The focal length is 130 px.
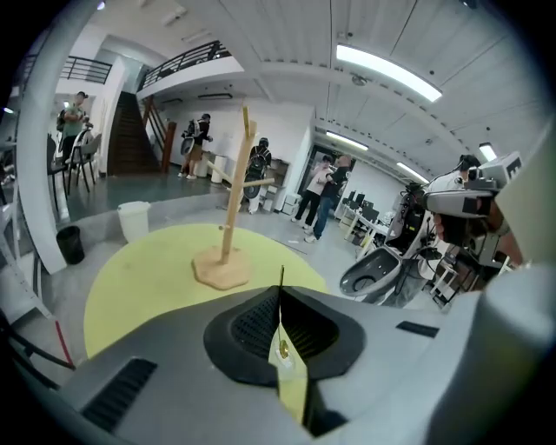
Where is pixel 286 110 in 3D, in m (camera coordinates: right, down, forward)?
(0.198, -2.700, 2.632)

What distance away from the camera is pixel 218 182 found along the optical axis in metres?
3.238

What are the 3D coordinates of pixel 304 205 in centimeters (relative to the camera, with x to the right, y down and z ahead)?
(61.5, -37.5, 300.7)

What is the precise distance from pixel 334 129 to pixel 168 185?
4291mm

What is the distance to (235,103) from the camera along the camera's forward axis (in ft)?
9.196

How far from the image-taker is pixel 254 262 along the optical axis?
41.3 cm

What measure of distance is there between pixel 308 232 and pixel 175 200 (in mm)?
2502

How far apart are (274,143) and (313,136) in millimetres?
1664

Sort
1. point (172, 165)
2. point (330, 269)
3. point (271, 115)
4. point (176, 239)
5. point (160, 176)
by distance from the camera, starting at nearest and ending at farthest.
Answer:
1. point (176, 239)
2. point (330, 269)
3. point (160, 176)
4. point (271, 115)
5. point (172, 165)

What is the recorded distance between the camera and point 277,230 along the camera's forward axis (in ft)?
7.997

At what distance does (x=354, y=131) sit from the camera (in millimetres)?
3001

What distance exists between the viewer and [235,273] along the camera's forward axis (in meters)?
0.325

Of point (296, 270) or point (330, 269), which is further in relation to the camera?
point (330, 269)

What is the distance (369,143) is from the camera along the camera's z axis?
299.9 centimetres

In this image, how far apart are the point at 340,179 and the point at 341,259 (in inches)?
55.61

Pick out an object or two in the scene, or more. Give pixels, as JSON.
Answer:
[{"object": "thin spoon", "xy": [281, 281]}]

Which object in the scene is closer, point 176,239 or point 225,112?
point 176,239

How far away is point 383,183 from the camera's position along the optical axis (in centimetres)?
419.7
